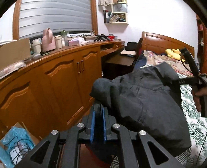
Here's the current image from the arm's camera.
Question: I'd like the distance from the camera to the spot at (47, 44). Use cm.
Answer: about 58.8 cm

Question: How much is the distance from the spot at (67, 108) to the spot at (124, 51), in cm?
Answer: about 136.0 cm

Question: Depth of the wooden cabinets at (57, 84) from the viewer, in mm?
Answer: about 524 mm

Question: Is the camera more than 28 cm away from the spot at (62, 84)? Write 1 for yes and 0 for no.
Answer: 1

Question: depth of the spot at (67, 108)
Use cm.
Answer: about 65.6 cm

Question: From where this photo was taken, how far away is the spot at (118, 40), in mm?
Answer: about 1706 mm

